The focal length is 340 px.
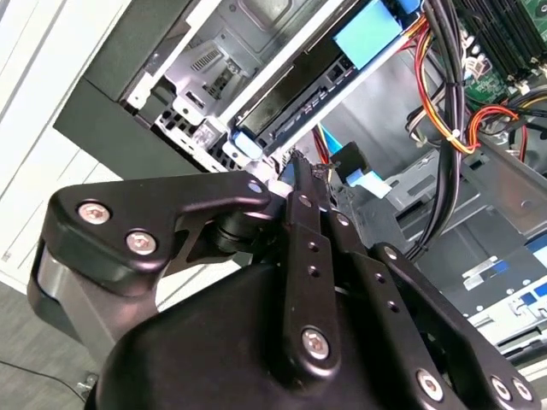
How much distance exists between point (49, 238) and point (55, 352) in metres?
2.535

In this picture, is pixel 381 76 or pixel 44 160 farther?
pixel 44 160

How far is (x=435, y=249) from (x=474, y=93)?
0.155 m

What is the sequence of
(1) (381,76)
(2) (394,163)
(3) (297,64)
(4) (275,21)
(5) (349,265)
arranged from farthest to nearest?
1. (2) (394,163)
2. (1) (381,76)
3. (4) (275,21)
4. (3) (297,64)
5. (5) (349,265)

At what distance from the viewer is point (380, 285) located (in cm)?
9.1

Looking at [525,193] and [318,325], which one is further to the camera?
[525,193]

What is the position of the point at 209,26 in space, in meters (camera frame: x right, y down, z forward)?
(-0.055, -0.156, 0.297)

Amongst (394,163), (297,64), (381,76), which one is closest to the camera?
(297,64)

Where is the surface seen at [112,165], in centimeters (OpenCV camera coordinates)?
(-8.7, -2.1, 18.4)

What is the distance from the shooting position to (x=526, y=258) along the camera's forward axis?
203 mm

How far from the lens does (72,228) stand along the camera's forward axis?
0.222 feet

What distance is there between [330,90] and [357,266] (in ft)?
0.385

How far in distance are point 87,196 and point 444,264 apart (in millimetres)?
246

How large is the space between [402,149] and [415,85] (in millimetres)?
66

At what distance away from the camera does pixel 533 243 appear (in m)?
0.210

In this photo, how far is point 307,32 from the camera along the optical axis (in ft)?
0.538

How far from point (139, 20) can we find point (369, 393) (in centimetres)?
16.2

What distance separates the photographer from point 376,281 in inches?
3.62

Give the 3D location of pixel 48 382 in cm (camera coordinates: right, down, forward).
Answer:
(-145.6, 116.7, 217.4)

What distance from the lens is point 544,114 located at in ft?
0.982

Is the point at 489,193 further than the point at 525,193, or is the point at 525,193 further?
the point at 489,193

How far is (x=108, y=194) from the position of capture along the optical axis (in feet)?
0.265

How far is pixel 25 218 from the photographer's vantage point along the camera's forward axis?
1.389ft
